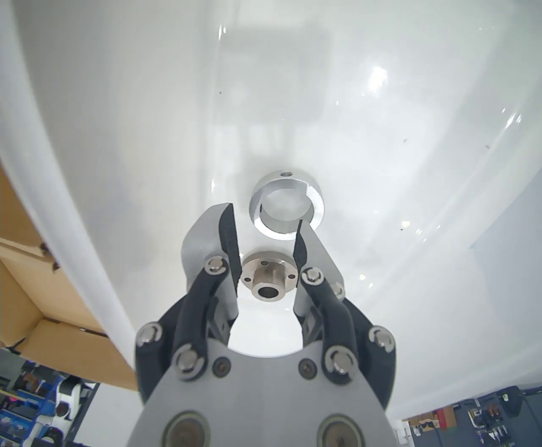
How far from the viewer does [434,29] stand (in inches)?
3.33

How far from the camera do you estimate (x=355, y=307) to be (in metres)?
0.082

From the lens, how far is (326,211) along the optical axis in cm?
15.1

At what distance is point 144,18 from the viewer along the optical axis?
3.59 inches

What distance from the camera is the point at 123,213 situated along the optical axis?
0.165m

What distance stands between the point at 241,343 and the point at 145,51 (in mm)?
343

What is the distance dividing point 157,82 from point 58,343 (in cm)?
43.3

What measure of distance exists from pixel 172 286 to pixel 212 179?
5.83 inches

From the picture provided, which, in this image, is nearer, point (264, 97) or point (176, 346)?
point (176, 346)

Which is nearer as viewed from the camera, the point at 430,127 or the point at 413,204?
the point at 430,127

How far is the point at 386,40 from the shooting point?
0.090m

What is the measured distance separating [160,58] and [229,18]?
4.1 cm

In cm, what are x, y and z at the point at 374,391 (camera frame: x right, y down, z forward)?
(3.3, 4.9, 5.7)

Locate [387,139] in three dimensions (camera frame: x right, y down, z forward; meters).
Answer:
(0.073, -0.052, 0.117)

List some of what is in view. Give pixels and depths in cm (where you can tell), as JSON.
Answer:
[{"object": "small metal hub", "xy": [268, 278], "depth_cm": 17.1}, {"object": "silver ring", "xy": [287, 205]}]

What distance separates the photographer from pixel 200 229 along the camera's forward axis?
0.328 feet

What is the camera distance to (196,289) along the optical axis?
77 mm

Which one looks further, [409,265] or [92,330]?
[92,330]
